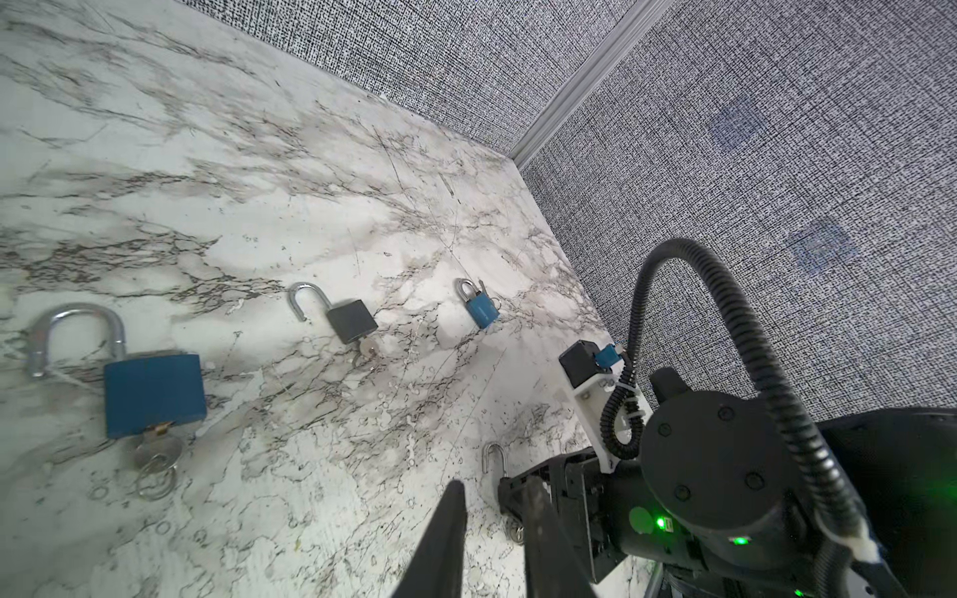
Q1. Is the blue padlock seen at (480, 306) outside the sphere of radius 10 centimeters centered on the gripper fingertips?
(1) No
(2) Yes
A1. (2)

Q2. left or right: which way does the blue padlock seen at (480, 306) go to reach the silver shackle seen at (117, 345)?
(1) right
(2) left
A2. (2)

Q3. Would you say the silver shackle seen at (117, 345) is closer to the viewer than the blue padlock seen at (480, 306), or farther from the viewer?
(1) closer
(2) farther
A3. (1)

